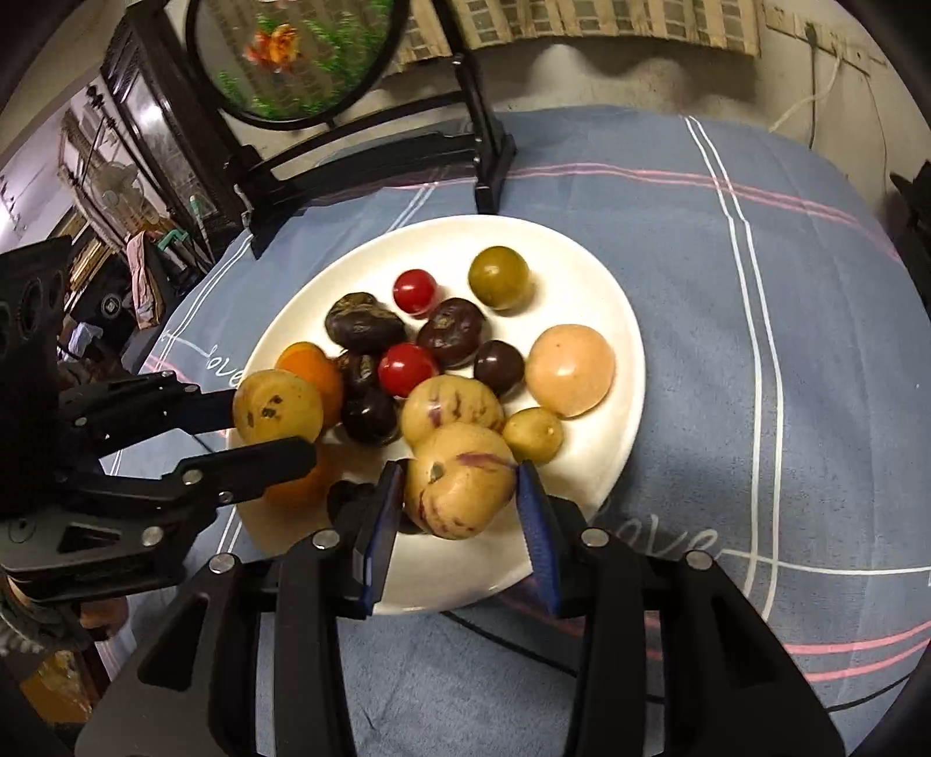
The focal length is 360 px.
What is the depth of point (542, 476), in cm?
15.8
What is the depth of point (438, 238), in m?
0.252
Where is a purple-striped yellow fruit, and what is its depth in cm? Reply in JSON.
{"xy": [459, 495], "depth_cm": 10.5}
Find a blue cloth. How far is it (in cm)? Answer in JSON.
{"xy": [756, 349], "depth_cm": 14.7}
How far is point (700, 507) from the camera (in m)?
0.127
